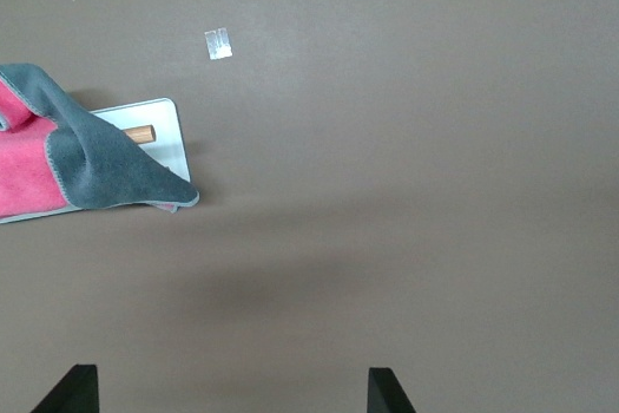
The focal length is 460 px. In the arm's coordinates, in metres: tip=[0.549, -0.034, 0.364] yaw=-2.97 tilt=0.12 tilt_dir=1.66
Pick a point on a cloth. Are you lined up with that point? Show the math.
Cloth: pixel (41, 156)
Going straight down, the gripper lands at: (258, 189)
Error right in the image ≈ -0.172 m
Error up in the image ≈ 0.057 m
Image right, in the arm's axes = (cos(yaw), sin(yaw)) = (cos(-2.97), sin(-2.97)) = (-0.985, -0.171)
Image up, in the arm's axes = (-sin(yaw), cos(yaw)) = (0.171, -0.985)
Move = error right · image right + error up · image up = -0.172 · (-0.985, -0.171) + 0.057 · (0.171, -0.985) = (0.179, -0.027) m
Goal = tip + move = (0.549, -0.034) + (0.179, -0.027) = (0.728, -0.061) m
Length of the move = √(0.179² + (-0.027)²) = 0.181 m
Lined up (within 0.02 m)? 0.181 ≥ 0.02, so no
